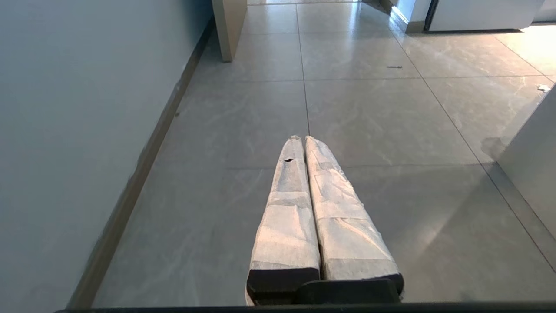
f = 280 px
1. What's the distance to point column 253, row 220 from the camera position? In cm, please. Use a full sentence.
Point column 253, row 220 lies at roughly 89.1 centimetres from the camera.
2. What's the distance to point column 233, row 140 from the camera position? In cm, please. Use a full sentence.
Point column 233, row 140 lies at roughly 116.5 centimetres from the camera.
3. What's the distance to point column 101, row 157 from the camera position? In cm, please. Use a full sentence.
Point column 101, row 157 lies at roughly 80.7 centimetres from the camera.
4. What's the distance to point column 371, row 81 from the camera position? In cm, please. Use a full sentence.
Point column 371, row 81 lies at roughly 145.5 centimetres from the camera.
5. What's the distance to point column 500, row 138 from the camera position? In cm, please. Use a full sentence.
Point column 500, row 138 lies at roughly 111.9 centimetres from the camera.
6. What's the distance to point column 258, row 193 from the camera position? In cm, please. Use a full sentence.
Point column 258, row 193 lies at roughly 96.8 centimetres from the camera.
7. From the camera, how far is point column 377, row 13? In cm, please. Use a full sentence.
Seen from the camera, point column 377, row 13 lies at a depth of 213.1 centimetres.
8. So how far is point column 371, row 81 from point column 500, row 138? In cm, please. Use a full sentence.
The real-world distance between point column 371, row 81 and point column 500, row 138 is approximately 62.2 centimetres.
